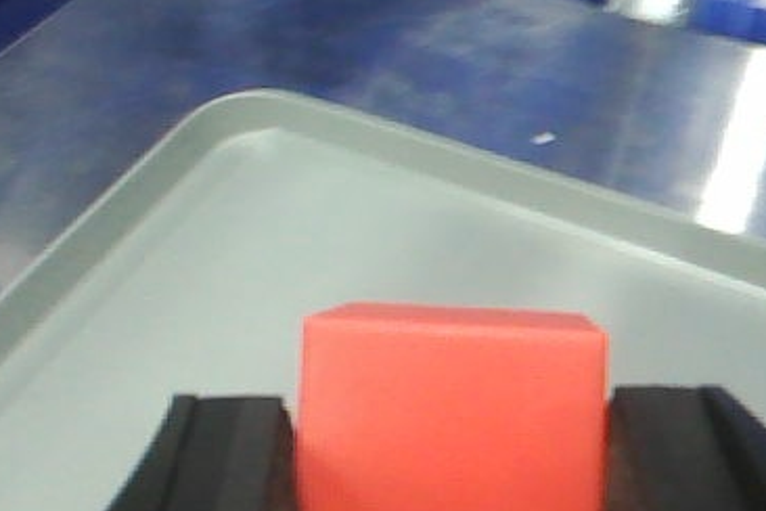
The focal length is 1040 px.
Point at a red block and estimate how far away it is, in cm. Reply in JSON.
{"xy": [448, 424], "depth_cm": 10.8}
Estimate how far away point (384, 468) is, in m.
0.109
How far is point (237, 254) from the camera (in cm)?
39.4
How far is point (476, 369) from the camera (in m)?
0.108
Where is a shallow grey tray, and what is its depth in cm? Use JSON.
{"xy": [281, 206], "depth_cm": 41.0}
